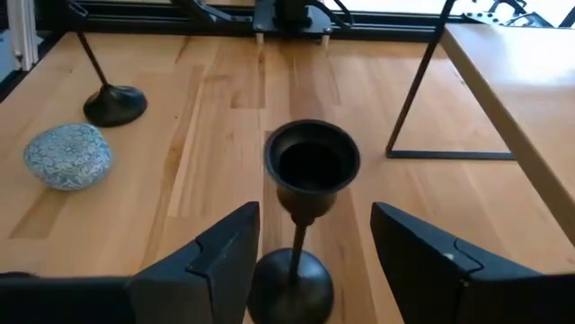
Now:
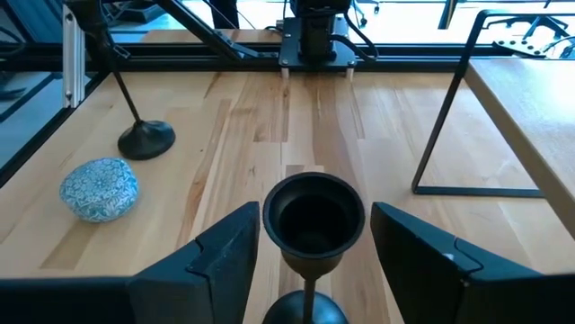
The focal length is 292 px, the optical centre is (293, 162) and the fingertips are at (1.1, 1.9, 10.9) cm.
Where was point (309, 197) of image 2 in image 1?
[306, 144]
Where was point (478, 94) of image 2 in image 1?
[453, 58]
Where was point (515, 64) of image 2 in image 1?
[486, 29]
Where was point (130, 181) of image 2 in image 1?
[103, 147]
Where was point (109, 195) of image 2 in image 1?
[80, 162]
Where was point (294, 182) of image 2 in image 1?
[292, 128]
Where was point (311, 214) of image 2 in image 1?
[304, 162]
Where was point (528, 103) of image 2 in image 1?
[497, 65]
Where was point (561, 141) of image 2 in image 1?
[528, 101]
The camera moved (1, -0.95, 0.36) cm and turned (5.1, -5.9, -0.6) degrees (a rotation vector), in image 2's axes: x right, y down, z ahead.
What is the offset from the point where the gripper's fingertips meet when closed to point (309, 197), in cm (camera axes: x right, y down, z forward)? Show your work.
Match in image 1: (306, 144)
Lens distortion: small
With the camera's turn undone = (306, 144) rotated by (-5.1, 5.9, 0.6) degrees = (336, 170)
Parallax in x = 336 - 309 = 27 px
Pixels from centre = 336 - 293 = 43 px
Depth = (focal length * move right - pixels from centre * move ahead) / parallax = (292 * 1 - 43 * 0.36) / 27 = (292 - 15.48) / 27 = 276.52 / 27 = 10.2 cm
Right of the camera = (x - centre x) * depth / focal length = (309 - 293) * 10.2 / 292 = 0.6 cm
Down from the camera = (y - centre y) * depth / focal length = (197 - 162) * 10.2 / 292 = 1.2 cm
Offset = (right, down, depth) - fingertips = (0.6, 1.2, 10.2) - (1.1, 1.9, 10.9) = (-0.5, -0.7, -0.7) cm
Is that point where the fingertips would close? yes
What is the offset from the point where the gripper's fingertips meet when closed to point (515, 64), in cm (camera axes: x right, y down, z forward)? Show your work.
Match in image 1: (486, 29)
Lens distortion: small, but the shift is too small to rely on once the turn is undone
Estimated depth ~ 20.6 cm
Right of the camera ~ 15.9 cm
Down from the camera ~ -7.0 cm
Offset = (right, down, depth) - fingertips = (15.9, -7.0, 20.6) - (1.1, 1.9, 10.9) = (14.8, -8.9, 9.7) cm
Is that point where the fingertips would close? no
